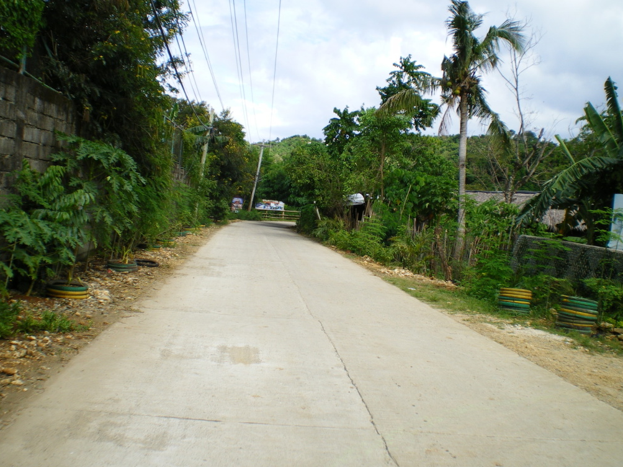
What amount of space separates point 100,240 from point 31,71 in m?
2.79

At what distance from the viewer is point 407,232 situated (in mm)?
15708

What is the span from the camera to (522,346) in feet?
22.1

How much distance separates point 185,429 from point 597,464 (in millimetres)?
3062

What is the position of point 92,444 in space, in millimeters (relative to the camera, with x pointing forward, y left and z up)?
(3272, 1479, -1430)

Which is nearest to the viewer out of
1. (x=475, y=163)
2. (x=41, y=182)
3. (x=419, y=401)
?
(x=419, y=401)

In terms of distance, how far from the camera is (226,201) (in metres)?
34.9

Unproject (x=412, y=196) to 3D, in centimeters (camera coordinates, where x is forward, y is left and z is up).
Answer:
(1783, -371, 135)

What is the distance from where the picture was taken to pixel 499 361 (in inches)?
233

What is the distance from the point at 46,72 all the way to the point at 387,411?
7.16 m

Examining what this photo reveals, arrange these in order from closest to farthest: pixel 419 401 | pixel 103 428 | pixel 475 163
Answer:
pixel 103 428, pixel 419 401, pixel 475 163

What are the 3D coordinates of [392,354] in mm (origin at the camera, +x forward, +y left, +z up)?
(5857, -977, -1461)

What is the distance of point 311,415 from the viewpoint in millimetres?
4045

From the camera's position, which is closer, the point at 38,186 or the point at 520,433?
the point at 520,433

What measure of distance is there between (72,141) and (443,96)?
45.3 ft

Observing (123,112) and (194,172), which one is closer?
(123,112)

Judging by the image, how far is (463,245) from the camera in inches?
540

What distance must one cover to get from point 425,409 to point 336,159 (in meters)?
22.7

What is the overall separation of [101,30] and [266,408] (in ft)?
24.8

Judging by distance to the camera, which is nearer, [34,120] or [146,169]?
[34,120]

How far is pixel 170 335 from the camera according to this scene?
229 inches

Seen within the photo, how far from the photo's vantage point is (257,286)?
9.52 m

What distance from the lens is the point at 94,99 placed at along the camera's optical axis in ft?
27.9
